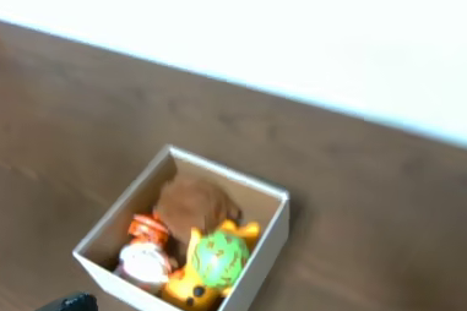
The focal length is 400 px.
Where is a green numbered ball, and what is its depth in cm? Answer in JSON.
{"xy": [221, 254], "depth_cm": 42.6}
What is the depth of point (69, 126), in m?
0.712
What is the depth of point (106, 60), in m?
0.833
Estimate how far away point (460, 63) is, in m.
0.589
